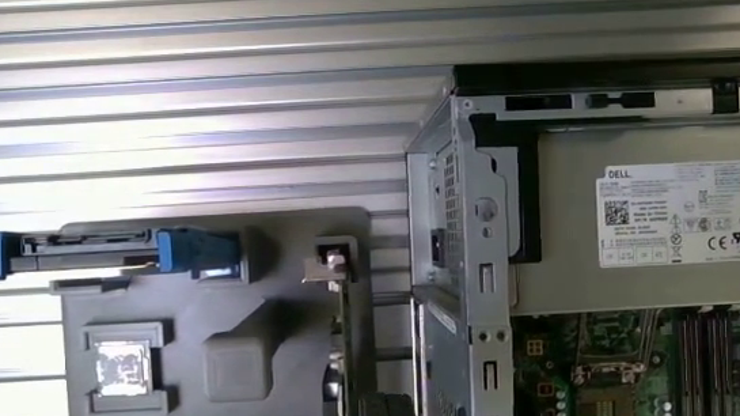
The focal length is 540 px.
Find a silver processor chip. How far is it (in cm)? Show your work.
Pixel: (122, 360)
Endpoints: (97, 369), (151, 369)
Size in pixels = 151 − 97 = 54 px
Physical size ≈ 3.7 cm
Distance = focal length × physical size / size in pixels = 540 × 3.7 / 54 = 37.0 cm
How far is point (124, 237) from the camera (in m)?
0.23
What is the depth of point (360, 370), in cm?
37.6
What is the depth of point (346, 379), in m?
0.30
